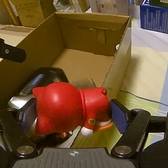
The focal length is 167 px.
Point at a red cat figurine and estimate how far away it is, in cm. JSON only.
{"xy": [65, 108], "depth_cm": 11.3}
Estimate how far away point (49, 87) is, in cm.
12.3
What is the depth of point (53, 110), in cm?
11.2
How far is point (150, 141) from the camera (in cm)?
24.4
